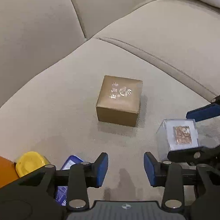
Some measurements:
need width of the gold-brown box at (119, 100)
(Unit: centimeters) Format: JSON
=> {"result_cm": 6.1}
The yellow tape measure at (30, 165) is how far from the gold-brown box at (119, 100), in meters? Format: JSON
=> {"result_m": 0.158}
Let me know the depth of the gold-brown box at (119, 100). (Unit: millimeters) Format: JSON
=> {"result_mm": 234}
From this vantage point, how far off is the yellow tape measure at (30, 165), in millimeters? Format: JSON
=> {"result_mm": 193}
